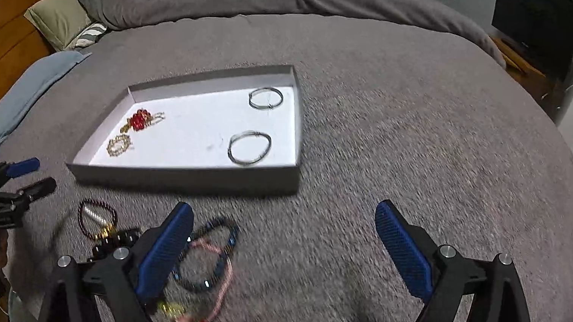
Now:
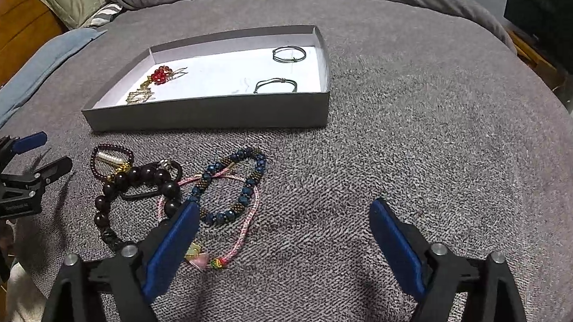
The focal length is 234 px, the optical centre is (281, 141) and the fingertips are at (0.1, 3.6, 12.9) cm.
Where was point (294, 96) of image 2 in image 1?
[264, 170]
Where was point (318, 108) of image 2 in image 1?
[288, 179]
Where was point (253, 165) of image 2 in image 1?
[226, 235]
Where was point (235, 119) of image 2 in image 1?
[209, 186]
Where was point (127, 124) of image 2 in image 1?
[109, 178]
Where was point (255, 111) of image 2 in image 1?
[227, 180]
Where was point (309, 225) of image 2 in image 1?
[278, 294]
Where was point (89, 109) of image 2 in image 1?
[72, 162]
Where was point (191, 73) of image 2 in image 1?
[169, 118]
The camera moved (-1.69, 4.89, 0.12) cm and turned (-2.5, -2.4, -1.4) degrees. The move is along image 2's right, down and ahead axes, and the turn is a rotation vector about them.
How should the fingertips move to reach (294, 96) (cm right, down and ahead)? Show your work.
In image 1: (264, 170)
Lens distortion: small
With the camera's turn undone = (264, 170) rotated by (2.5, 2.4, 1.4) degrees = (273, 159)
Parallax in y = 159 - 96 = 63 px
Pixels from centre = 159 - 141 = 18 px
Depth = (focal length · move down - pixels from centre · move ahead) / parallax = (234 · 4.89 - 18 · 0.12) / 63 = (1144.26 - 2.16) / 63 = 1142.1 / 63 = 18.1 cm
Right of the camera = (x - centre x) · depth / focal length = (294 - 281) · 18.1 / 234 = 1.0 cm
Down from the camera = (y - centre y) · depth / focal length = (96 - 141) · 18.1 / 234 = -3.5 cm
Offset = (right, down, depth) - fingertips = (1.0, -3.5, 18.1) - (0.1, 3.6, 12.9) = (0.9, -7.1, 5.2) cm
Between the fingers? no
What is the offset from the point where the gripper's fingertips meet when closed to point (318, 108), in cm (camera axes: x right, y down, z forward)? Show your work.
In image 1: (288, 179)
Lens distortion: small
With the camera's turn undone = (288, 179) rotated by (2.5, 2.4, 1.4) degrees = (297, 169)
Parallax in y = 169 - 108 = 61 px
Pixels from centre = 169 - 141 = 28 px
Depth = (focal length · move down - pixels from centre · move ahead) / parallax = (234 · 4.89 - 28 · 0.12) / 61 = (1144.26 - 3.36) / 61 = 1140.9 / 61 = 18.7 cm
Right of the camera = (x - centre x) · depth / focal length = (318 - 281) · 18.7 / 234 = 3.0 cm
Down from the camera = (y - centre y) · depth / focal length = (108 - 141) · 18.7 / 234 = -2.6 cm
Offset = (right, down, depth) - fingertips = (3.0, -2.6, 18.7) - (0.1, 3.6, 12.9) = (2.9, -6.2, 5.8) cm
Between the fingers? no
